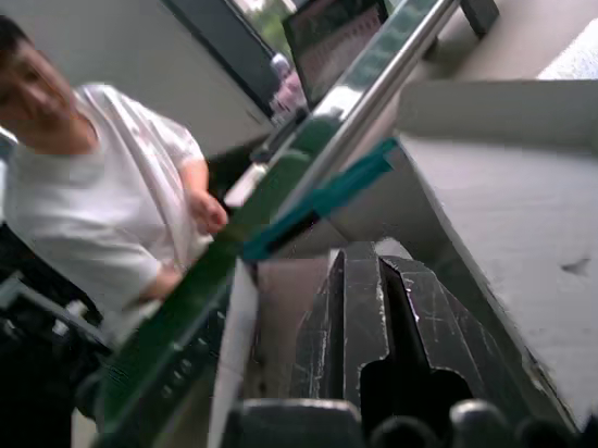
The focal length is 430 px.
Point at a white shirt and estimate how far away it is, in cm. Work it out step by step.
Pixel: (104, 216)
Opposite edges: (49, 263), (184, 128)
Size in the image = √((184 − 49)² + (263 − 128)²) = 191 px
Actual size ≈ 42.2 cm
Depth = focal length × actual size / size in the image = 430 × 42.2 / 191 = 95.0 cm
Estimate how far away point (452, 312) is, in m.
0.071
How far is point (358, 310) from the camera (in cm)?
6.9
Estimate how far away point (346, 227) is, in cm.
25.0
